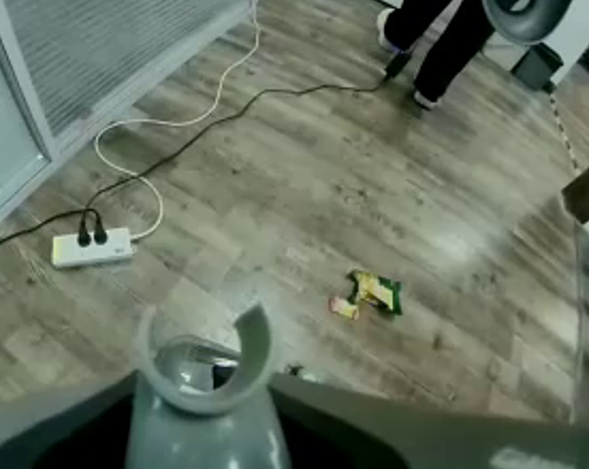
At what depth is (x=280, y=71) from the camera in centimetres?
136.7

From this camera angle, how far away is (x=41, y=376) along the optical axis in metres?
0.568

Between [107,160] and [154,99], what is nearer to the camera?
[107,160]

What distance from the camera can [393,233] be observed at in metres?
1.123

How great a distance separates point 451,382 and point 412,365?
0.489ft

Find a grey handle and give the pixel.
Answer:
(203,421)

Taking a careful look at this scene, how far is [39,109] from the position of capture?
623mm

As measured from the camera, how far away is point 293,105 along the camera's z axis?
4.180 ft

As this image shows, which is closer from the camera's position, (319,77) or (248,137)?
(248,137)

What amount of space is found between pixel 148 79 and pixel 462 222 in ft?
4.292

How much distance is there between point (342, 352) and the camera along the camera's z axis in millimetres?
875

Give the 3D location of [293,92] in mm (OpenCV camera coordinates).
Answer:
(20, -587, 1317)

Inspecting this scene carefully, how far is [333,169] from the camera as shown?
3.833ft

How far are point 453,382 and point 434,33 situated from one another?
2.252 meters

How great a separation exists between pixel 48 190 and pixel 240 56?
3.377ft

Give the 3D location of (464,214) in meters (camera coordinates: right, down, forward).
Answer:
(0.664, -0.071, 1.296)

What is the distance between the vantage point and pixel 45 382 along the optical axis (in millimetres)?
567

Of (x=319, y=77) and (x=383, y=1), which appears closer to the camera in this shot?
(x=319, y=77)
